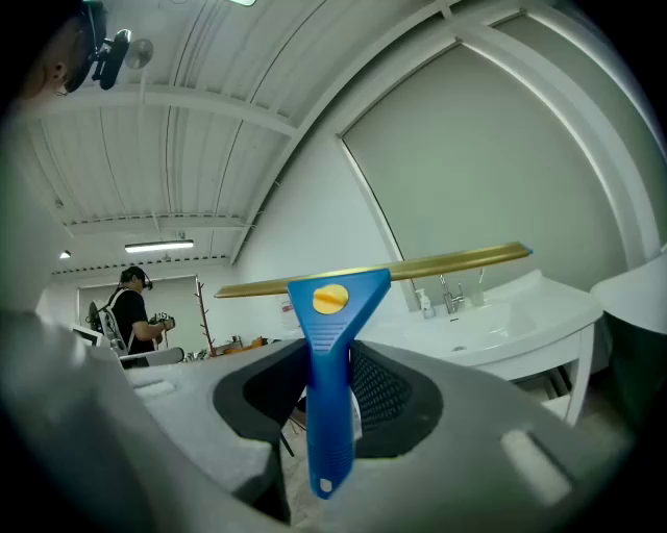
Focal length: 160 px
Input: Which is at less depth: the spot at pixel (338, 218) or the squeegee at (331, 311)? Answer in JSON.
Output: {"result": "squeegee at (331, 311)"}
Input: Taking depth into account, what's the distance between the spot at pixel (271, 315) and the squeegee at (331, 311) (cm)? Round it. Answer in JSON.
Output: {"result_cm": 286}
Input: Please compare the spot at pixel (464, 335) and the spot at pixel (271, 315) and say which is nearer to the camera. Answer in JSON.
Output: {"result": "spot at pixel (464, 335)"}
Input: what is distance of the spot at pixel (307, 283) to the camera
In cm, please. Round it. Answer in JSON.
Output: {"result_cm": 13}
